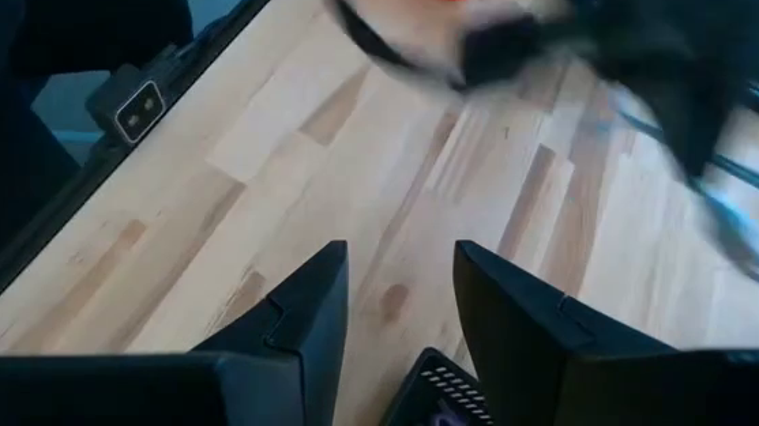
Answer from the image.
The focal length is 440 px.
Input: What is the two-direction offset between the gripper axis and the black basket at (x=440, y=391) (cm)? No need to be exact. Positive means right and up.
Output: [+5, -21]
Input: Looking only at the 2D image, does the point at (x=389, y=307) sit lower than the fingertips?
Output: yes
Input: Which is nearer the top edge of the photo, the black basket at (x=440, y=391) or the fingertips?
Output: the fingertips
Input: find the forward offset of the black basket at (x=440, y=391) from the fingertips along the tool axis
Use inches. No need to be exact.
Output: 6
